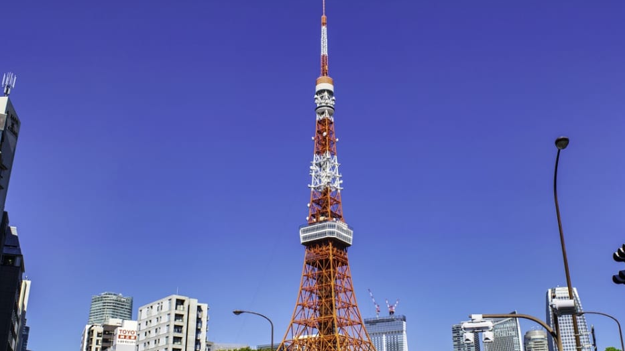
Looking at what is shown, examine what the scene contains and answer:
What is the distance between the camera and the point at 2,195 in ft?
234

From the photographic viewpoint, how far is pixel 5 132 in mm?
72560

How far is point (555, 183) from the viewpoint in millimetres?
20348

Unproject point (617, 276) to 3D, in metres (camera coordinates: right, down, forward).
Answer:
(6.82, 2.27, 13.25)

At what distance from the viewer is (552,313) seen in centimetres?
1926

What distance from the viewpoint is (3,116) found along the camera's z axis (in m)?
71.0

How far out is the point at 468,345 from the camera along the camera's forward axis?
1948 cm

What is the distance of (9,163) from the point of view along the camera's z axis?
2888 inches

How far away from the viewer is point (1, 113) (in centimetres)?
7142

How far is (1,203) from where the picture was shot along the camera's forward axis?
233 ft
